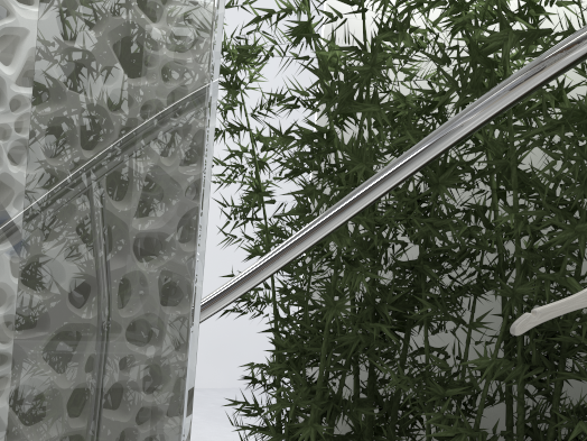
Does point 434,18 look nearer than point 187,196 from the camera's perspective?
No

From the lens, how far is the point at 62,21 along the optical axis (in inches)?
59.1

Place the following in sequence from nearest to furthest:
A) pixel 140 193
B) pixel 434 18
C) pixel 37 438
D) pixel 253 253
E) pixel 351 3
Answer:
pixel 37 438 → pixel 140 193 → pixel 351 3 → pixel 434 18 → pixel 253 253

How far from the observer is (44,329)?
4.90 ft

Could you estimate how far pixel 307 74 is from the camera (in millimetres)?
10530

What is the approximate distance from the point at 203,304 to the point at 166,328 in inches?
50.9

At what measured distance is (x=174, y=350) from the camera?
163 cm

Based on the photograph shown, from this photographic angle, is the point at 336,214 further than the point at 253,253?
No

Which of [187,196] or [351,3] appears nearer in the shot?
[187,196]

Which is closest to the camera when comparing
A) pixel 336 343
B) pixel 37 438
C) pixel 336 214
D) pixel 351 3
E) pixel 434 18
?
pixel 37 438

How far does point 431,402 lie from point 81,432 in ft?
9.07

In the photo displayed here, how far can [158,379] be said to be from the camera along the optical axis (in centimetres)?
161

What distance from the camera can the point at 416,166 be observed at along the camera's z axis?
97.8 inches

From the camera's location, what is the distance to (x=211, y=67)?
1663mm

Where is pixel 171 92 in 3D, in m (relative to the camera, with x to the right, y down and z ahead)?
(-0.20, -0.21, 1.62)

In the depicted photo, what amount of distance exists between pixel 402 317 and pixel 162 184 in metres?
3.10

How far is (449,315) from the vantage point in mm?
4196

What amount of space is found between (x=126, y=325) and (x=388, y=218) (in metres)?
2.85

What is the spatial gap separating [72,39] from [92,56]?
40 millimetres

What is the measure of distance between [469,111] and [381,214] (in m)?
2.25

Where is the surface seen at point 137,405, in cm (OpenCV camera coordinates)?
(-25, 30, 159)

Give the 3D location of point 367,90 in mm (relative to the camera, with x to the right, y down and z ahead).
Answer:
(301, -526, 4092)

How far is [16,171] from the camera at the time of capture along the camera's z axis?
1.46m
